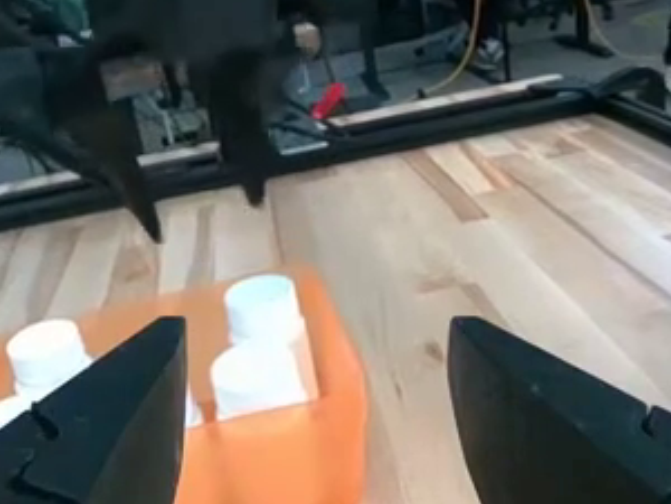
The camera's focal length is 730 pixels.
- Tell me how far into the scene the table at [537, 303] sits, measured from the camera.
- Its depth is about 451 mm.
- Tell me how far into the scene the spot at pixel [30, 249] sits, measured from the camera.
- Its depth is about 670 mm.
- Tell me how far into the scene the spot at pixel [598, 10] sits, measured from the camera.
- Its depth is about 4026 mm.
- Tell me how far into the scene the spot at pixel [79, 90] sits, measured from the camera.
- Its depth is about 284 mm.
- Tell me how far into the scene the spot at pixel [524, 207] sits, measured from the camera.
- Its depth is about 583 mm.
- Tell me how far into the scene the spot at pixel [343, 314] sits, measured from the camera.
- Its depth is about 471 mm.
